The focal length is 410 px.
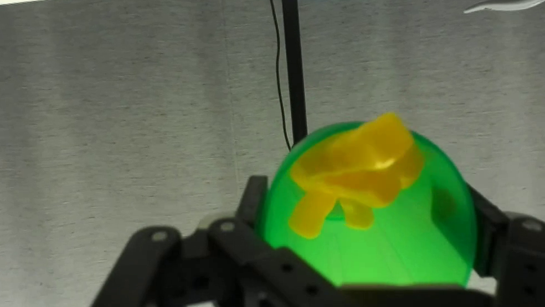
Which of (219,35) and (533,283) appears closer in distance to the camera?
(533,283)

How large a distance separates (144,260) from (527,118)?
1210 millimetres

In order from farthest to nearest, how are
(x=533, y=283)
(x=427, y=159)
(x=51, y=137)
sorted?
(x=51, y=137), (x=427, y=159), (x=533, y=283)

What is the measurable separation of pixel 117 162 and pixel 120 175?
0.123 feet

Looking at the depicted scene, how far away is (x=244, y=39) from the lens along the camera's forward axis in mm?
1042

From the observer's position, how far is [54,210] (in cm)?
113.2

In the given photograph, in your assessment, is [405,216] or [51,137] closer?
[405,216]

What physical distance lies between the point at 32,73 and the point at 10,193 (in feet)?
1.11

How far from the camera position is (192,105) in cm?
107.8

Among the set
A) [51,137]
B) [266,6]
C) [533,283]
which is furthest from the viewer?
[51,137]

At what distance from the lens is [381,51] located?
105.1cm

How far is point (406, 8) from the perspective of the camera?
1.02 metres

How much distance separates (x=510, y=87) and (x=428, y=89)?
0.700ft

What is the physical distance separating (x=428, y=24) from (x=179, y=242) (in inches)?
42.39

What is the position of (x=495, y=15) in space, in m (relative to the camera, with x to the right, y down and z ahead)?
(0.570, -0.353, 1.026)

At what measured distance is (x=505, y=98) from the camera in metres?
1.07

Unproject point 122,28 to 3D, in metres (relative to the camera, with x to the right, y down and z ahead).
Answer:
(-0.386, -0.321, 1.034)

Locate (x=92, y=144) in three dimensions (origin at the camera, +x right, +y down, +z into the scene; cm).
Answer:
(-48.7, -2.5, 109.8)

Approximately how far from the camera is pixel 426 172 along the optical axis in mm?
152

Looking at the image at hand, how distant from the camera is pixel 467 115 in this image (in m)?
1.08

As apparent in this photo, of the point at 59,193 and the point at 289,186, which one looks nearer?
the point at 289,186

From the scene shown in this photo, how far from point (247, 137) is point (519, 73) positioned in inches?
28.84

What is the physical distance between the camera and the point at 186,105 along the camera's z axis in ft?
3.54
